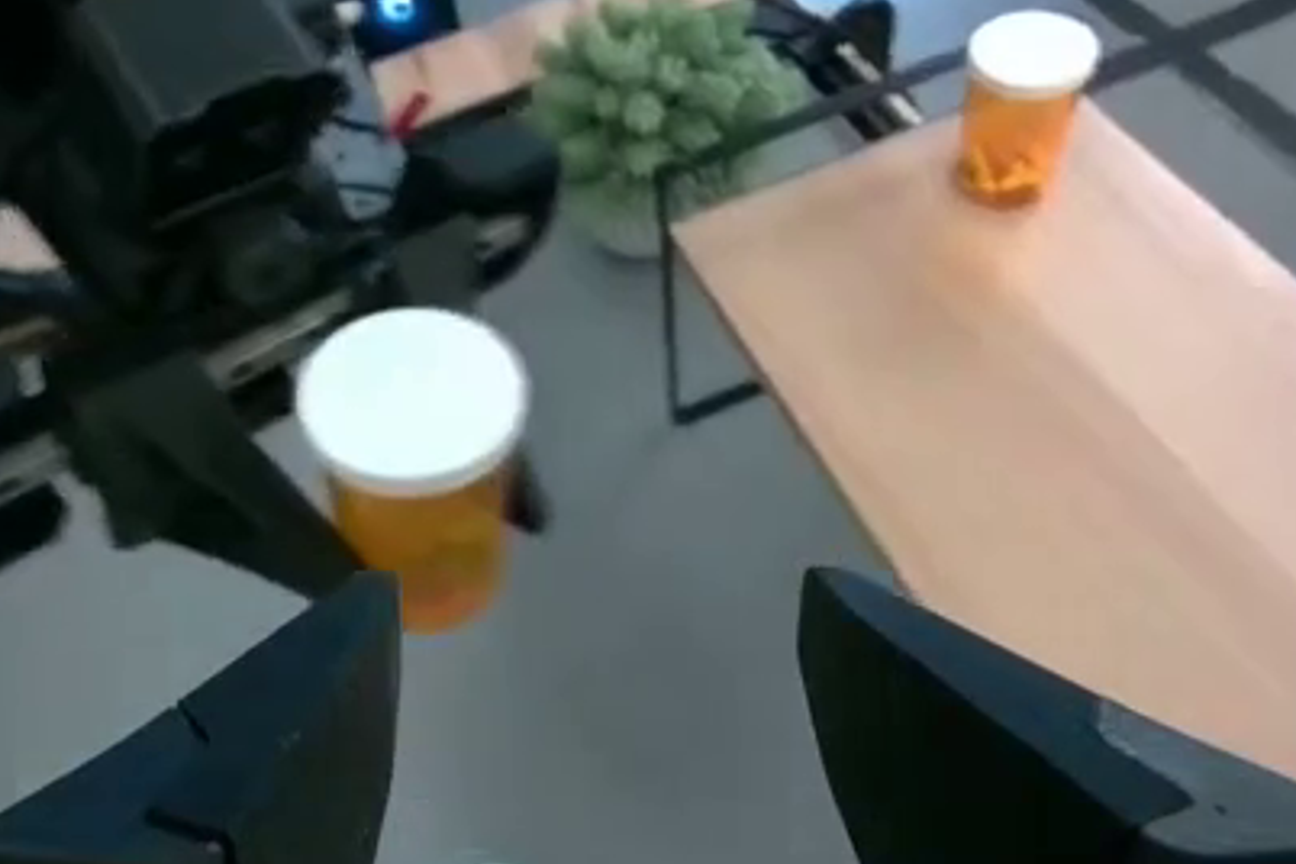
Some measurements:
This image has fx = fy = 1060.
In reality, the small bottle at 1036,46 is 41 millimeters wide.
In camera coordinates, the white cap at 414,391 has a depth of 211 millimeters.
A grasp on the white cap at 414,391 requires a jaw opening of about 46 millimeters.
The distance from the camera to the small bottle at 1036,46 is 393 millimeters.
